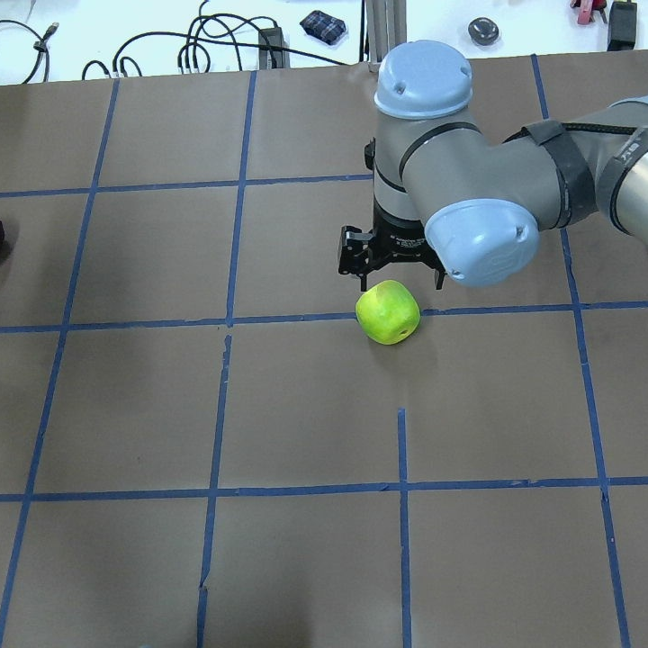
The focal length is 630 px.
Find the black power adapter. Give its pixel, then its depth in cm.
(623, 15), 117.9 cm
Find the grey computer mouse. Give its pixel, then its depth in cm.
(483, 31), 119.5 cm
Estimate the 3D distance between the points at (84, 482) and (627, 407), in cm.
70.7
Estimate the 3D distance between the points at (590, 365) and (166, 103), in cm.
82.1
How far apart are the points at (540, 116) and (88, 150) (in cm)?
74.3
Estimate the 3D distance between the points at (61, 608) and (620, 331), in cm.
78.7
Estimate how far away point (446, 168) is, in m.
0.471
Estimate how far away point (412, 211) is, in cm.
59.3
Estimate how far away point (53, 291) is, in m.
0.937
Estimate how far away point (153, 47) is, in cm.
123.6
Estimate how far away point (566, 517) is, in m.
0.764
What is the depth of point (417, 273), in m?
0.908
